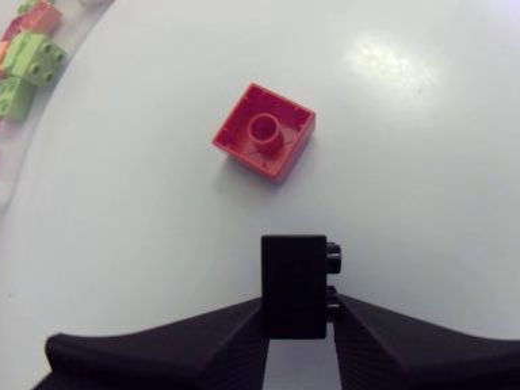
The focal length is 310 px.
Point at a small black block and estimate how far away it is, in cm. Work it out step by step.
Location: (294, 272)
Edge pixels: (295, 236), (295, 339)
Apparent span = 339 - 236 = 103 px
Real span ~ 3.3 cm
Distance = focal length * real span / apparent span = 310 * 3.3 / 103 = 9.9 cm
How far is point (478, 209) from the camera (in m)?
0.136
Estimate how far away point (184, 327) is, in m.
0.063
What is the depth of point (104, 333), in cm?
14.1
